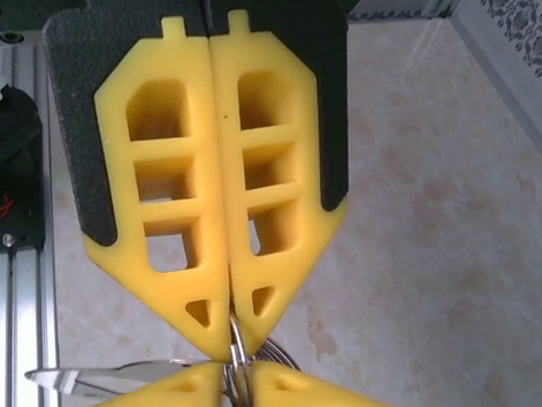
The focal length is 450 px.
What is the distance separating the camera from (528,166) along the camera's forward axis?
701mm

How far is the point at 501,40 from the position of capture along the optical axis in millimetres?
813

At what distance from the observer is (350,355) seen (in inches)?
19.73

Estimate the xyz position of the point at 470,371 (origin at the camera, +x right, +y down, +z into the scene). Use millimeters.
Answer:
(221, 188, 517)

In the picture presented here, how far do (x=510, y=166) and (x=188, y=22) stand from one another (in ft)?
2.361

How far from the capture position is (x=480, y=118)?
2.427 ft

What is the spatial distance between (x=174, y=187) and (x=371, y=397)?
0.454 meters

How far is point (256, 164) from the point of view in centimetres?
9.3

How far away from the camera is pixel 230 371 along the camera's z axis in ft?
0.297

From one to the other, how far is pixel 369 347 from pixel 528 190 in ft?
1.166

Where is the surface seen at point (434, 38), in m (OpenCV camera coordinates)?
(0.288, -0.292, 0.829)

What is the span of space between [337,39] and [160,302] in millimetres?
58

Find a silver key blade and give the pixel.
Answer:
(102, 375)

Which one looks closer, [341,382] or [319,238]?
[319,238]

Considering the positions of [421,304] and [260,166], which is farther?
[421,304]

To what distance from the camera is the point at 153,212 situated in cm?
7.9

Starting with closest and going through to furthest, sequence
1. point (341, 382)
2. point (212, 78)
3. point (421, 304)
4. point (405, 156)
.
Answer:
point (212, 78)
point (341, 382)
point (421, 304)
point (405, 156)

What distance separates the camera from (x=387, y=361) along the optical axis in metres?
0.505
